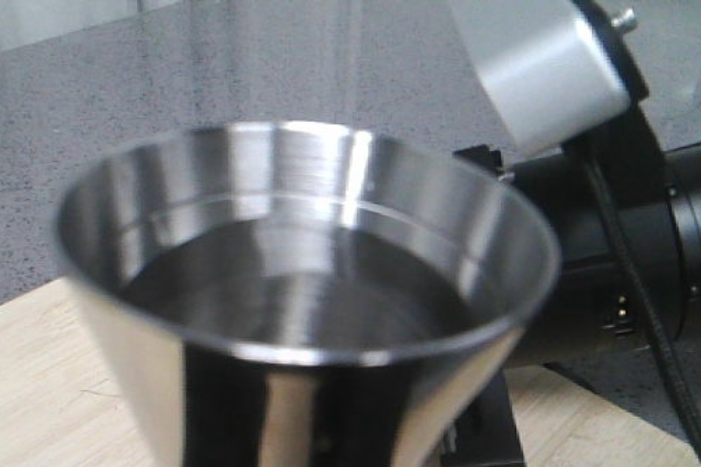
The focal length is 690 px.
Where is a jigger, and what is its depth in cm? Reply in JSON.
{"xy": [302, 292], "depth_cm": 9.8}
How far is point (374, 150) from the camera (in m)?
0.09
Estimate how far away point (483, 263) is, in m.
0.08
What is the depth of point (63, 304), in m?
0.29
